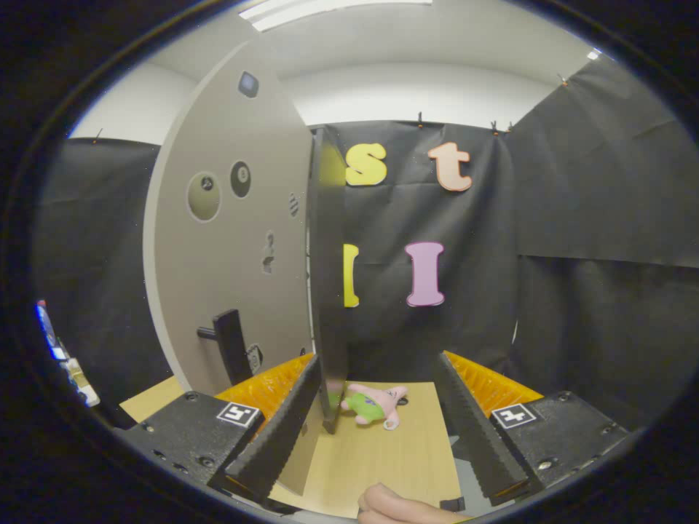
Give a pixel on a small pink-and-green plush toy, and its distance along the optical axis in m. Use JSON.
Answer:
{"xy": [373, 404], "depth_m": 0.604}

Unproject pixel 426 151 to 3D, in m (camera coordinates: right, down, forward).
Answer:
(0.315, -0.549, 0.864)

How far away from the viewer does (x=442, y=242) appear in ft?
2.872

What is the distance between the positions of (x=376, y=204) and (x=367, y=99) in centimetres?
75.4

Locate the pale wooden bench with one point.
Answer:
(377,458)

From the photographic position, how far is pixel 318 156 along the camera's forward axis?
0.437 metres

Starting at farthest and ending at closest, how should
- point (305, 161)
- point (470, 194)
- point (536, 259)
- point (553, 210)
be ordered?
point (470, 194) → point (536, 259) → point (553, 210) → point (305, 161)

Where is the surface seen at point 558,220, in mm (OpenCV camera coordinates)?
(668, -163, 519)

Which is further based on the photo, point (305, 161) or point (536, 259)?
point (536, 259)

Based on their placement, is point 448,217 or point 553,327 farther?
point 448,217

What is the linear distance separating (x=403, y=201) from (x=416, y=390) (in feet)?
2.992

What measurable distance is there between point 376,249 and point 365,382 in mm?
697

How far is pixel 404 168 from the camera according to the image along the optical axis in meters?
0.897

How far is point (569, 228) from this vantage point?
0.465 m

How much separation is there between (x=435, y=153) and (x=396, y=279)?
25.32 inches

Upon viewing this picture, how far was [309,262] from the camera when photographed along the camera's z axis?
46.4 centimetres

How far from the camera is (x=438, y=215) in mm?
880

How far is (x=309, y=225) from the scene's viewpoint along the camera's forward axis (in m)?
0.454

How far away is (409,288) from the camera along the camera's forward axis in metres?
0.927
